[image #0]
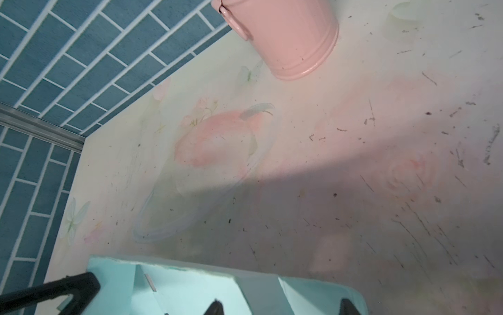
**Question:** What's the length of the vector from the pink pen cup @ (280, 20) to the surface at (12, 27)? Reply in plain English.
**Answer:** My estimate is 48.0 cm.

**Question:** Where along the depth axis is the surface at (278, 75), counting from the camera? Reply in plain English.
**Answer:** It's about 29.6 cm away.

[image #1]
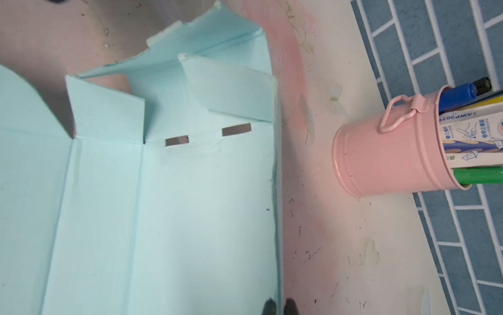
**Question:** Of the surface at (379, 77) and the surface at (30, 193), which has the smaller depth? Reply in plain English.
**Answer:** That's the surface at (30, 193).

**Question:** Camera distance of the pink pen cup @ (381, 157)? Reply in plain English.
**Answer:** Roughly 23.3 cm from the viewpoint.

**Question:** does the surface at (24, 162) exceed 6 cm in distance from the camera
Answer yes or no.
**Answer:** yes

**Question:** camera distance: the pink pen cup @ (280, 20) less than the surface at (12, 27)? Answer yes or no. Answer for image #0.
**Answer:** yes

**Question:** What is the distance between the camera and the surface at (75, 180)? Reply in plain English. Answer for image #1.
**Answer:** 15.3 cm from the camera.

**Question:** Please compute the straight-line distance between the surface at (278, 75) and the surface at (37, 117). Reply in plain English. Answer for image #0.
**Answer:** Around 65.1 cm, point to point.

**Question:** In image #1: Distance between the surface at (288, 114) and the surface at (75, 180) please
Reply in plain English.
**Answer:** It comes to 19.3 cm.

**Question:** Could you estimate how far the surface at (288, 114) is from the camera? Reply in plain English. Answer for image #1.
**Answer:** About 26.4 cm from the camera.

